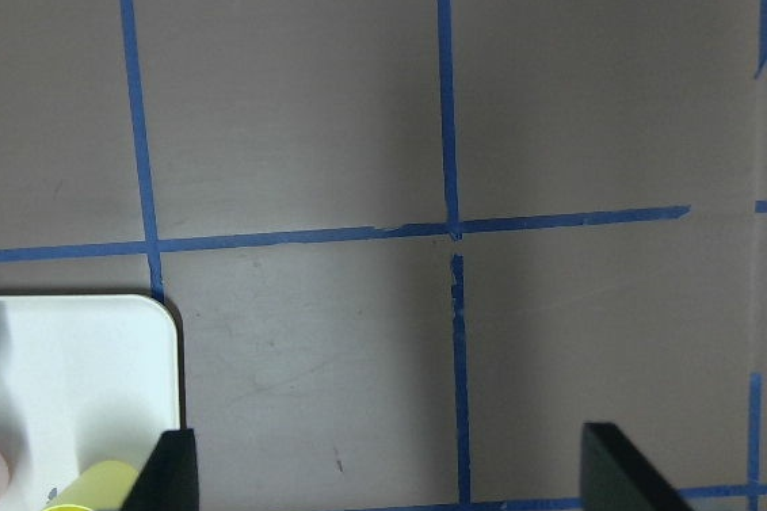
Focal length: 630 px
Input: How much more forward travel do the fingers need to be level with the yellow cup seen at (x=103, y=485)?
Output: 29.7 centimetres.
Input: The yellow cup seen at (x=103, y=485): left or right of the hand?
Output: Left.
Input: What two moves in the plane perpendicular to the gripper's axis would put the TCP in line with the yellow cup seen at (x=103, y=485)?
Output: Left: 19.2 centimetres, down: 18.4 centimetres.
